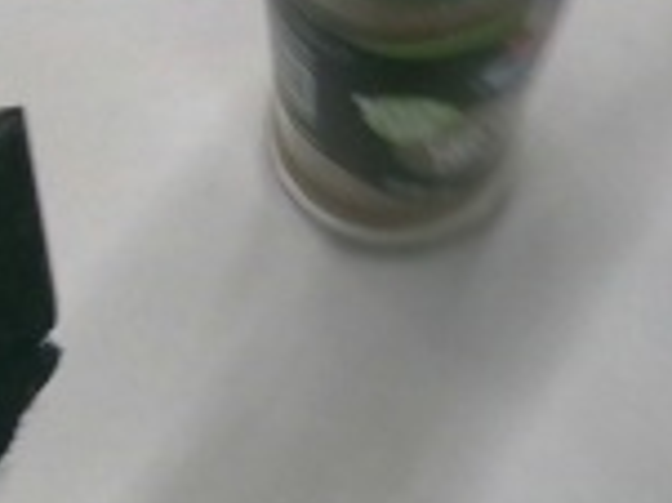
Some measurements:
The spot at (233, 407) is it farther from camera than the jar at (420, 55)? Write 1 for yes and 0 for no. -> 1
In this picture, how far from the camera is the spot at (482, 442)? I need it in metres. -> 0.149m
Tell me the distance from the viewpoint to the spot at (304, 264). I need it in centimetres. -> 15.9cm
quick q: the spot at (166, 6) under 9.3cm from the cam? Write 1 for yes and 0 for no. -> 0
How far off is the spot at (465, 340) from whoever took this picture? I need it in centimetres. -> 15.4cm
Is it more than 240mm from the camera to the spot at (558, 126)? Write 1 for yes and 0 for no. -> 0
